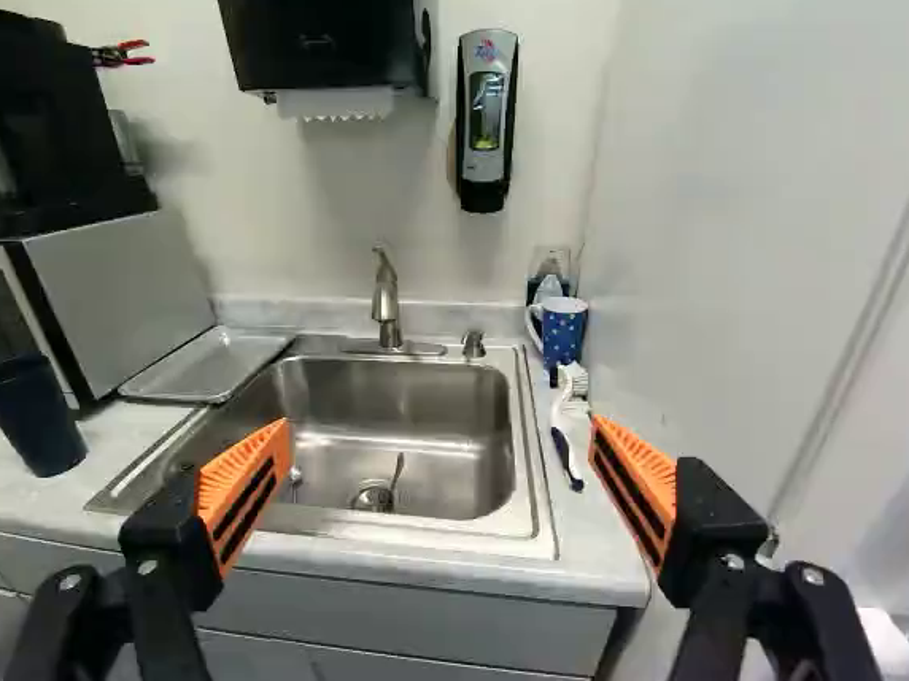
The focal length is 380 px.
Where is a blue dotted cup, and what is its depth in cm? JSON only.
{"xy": [564, 330], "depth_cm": 73.2}
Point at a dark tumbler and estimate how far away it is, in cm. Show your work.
Pixel: (30, 415)
Endpoints: (5, 360), (61, 474)
Size in the image = sqrt((61 - 5)**2 + (474 - 360)**2) = 127 px
Physical size ~ 19.0 cm
Depth = focal length * physical size / size in the image = 380 * 19.0 / 127 = 56.9 cm
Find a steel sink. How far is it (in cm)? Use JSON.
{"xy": [510, 537], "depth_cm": 46.2}
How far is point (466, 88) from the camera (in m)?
0.67
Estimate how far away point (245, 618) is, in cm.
51.9
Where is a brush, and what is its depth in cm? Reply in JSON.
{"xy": [569, 405], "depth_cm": 66.5}
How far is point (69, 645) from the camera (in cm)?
8.6
